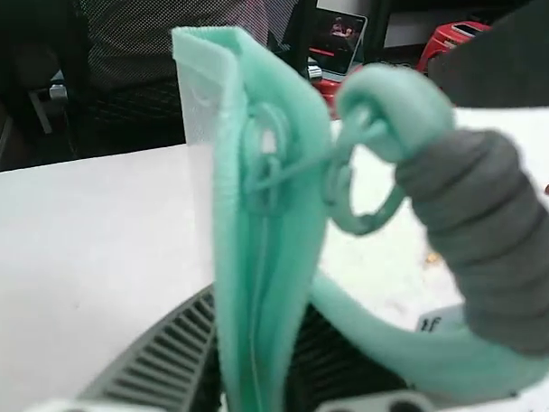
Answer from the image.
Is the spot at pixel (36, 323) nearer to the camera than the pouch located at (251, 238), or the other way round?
the pouch located at (251, 238)
